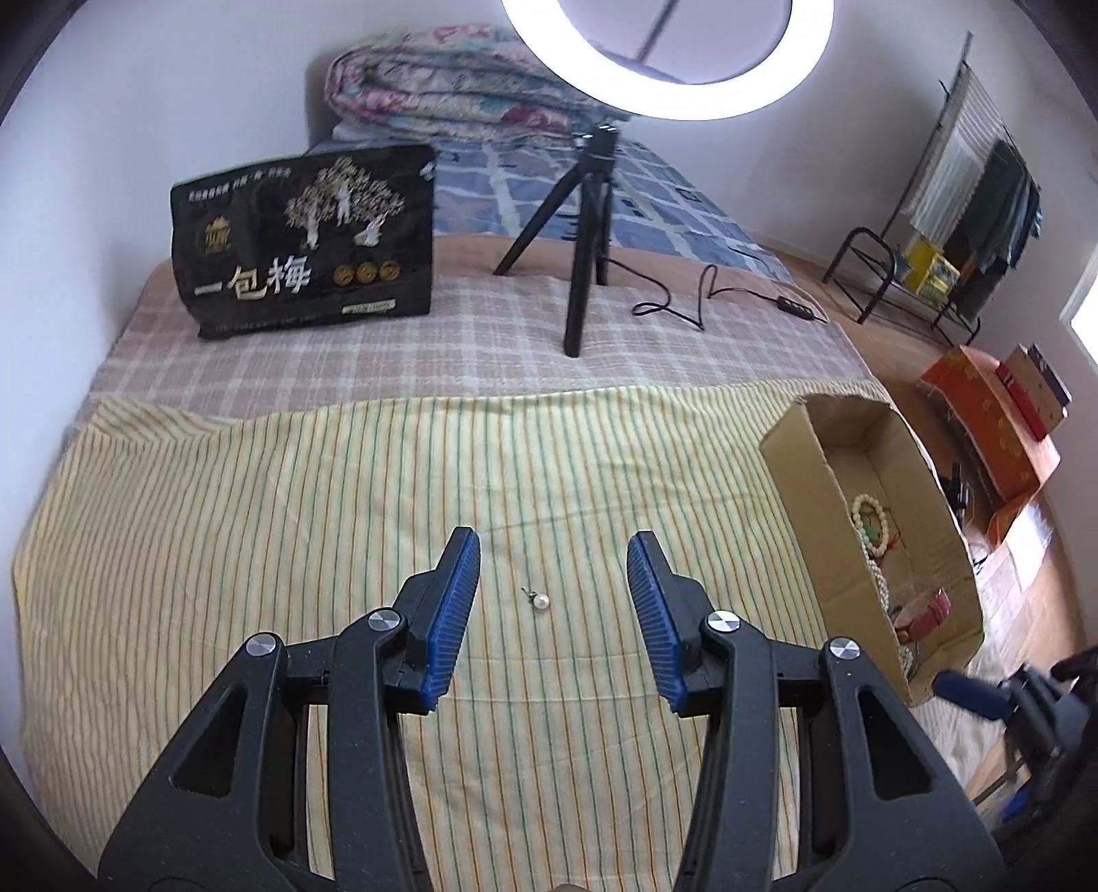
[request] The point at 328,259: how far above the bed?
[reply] Around 58 millimetres.
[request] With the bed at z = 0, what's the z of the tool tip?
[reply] Around 109 millimetres.
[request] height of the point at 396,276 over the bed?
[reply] Around 39 millimetres.
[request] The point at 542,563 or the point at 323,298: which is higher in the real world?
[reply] The point at 323,298.
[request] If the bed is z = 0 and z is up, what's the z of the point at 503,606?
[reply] Around 0 millimetres.
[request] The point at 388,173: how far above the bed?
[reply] Around 123 millimetres.
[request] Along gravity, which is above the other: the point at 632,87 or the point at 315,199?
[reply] The point at 632,87.
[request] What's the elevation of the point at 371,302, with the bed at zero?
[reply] Around 18 millimetres.
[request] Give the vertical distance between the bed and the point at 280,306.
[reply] Around 24 millimetres.
